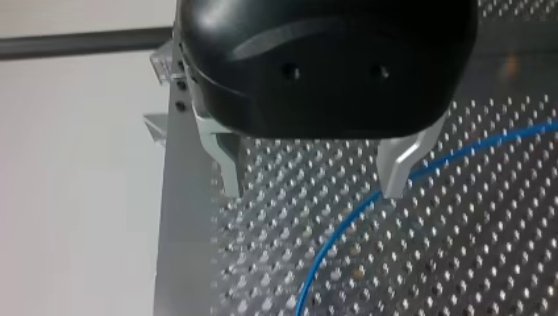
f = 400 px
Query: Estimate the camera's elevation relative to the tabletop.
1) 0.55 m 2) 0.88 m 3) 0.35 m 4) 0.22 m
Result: 3
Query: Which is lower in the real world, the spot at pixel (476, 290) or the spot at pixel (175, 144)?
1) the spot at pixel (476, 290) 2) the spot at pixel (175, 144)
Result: 1
